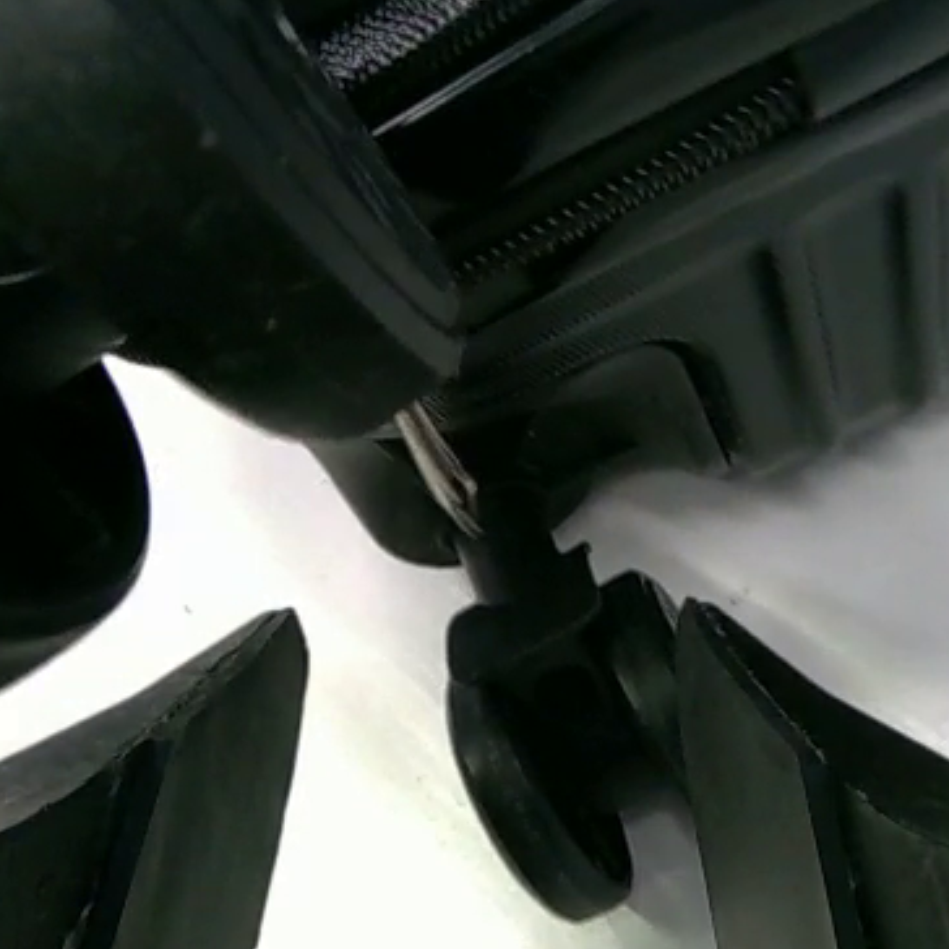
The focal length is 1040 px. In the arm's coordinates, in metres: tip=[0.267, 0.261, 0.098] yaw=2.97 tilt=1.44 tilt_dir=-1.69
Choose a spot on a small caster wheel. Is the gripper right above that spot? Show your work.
Small caster wheel: at (559, 765)
Where the gripper would land: (581, 718)
Offset right in the picture ~ -0.005 m
Offset up in the picture ~ -0.007 m
Picture right, in the arm's axes = (cos(yaw), sin(yaw)) = (cos(2.97), sin(2.97)) = (-0.985, 0.171)
Picture up, in the arm's axes = (-sin(yaw), cos(yaw)) = (-0.171, -0.985)
Move = offset right * picture right + offset up * picture up = -0.005 * (-0.985, 0.171) + (-0.007) * (-0.171, -0.985) = (0.006, 0.006) m
Goal = tip + move = (0.267, 0.261) + (0.006, 0.006) = (0.273, 0.267) m
Length of the move = sqrt(0.006**2 + 0.006**2) = 0.008 m
Lined up (within 0.02 m)? 0.008 < 0.02, so yes
